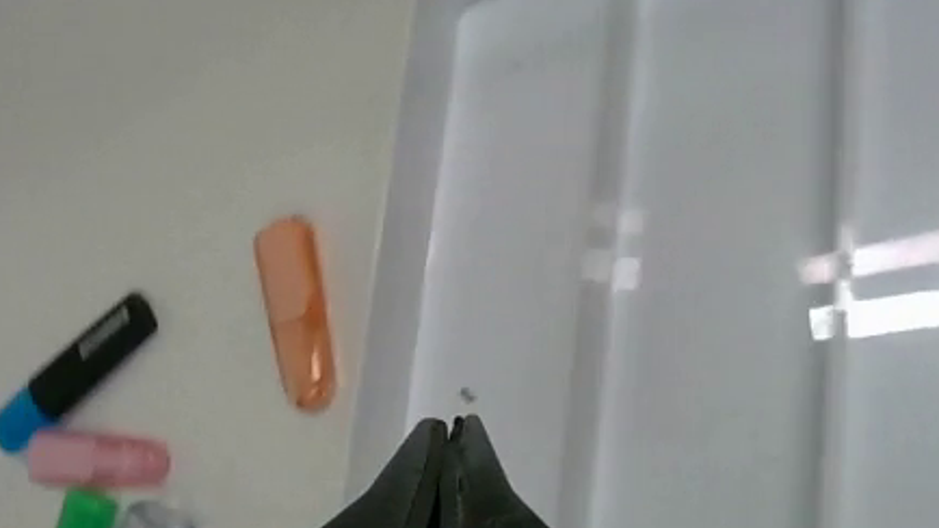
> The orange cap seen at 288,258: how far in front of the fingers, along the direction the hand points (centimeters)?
17.8
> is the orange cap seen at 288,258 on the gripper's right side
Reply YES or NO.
NO
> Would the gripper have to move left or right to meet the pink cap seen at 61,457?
left
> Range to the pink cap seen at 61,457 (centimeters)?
40.5
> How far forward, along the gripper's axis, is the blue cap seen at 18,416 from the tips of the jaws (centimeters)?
15.5
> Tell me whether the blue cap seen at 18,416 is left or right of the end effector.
left
